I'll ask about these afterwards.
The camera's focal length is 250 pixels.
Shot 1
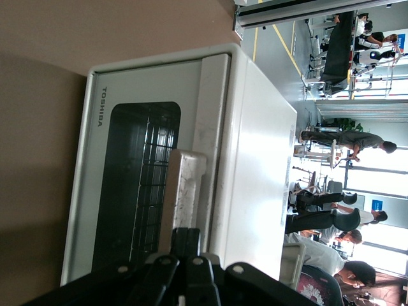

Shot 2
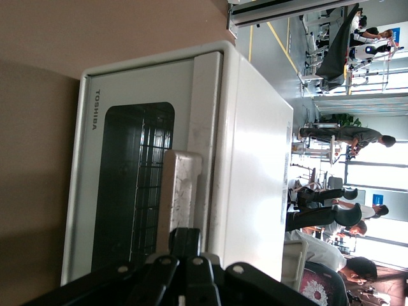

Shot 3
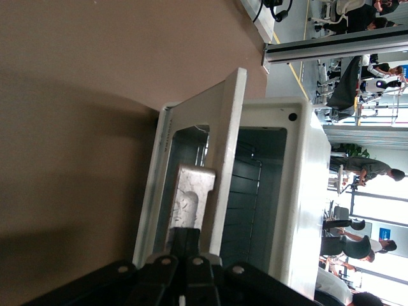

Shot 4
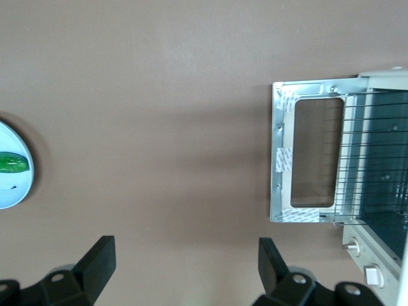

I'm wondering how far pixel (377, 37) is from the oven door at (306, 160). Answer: approx 25.6 cm
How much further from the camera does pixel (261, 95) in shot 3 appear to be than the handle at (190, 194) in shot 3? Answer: Roughly 53.7 cm.
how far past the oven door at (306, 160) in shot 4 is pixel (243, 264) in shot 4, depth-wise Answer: 7.7 cm more distance.
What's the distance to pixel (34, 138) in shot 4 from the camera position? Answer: About 52.8 cm from the camera.
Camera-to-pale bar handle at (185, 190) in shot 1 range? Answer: 16.2 cm, roughly.
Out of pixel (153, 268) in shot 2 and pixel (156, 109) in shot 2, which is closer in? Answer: Pixel (153, 268) in shot 2 is closer.
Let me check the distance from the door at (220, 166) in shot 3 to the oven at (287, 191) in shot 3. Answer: Looks like 8.4 cm.
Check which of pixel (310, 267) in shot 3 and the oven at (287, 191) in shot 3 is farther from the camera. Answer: It would be pixel (310, 267) in shot 3.
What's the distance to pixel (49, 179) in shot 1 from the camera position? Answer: The depth is 26.6 cm.
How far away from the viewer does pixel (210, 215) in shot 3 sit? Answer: 15.5 cm from the camera.
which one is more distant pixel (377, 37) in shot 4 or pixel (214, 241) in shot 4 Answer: My answer is pixel (214, 241) in shot 4.
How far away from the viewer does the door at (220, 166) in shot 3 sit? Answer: The door at (220, 166) in shot 3 sits about 16.4 cm away.
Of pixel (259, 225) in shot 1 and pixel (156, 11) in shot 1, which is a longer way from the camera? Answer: I think pixel (156, 11) in shot 1.
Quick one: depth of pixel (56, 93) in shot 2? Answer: 27.0 cm or so.
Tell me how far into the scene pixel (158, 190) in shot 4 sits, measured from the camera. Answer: It's 54.8 cm away.
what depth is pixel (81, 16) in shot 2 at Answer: I'd say 28.9 cm.
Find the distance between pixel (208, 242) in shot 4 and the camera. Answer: Roughly 57.9 cm.
